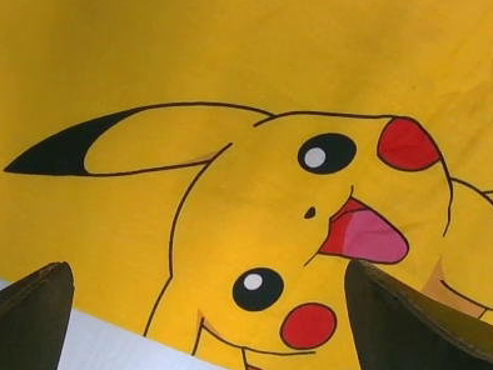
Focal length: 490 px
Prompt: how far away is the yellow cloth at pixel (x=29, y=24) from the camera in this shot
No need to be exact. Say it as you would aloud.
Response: twenty-two centimetres

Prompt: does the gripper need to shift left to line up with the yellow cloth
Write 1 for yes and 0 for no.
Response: 1

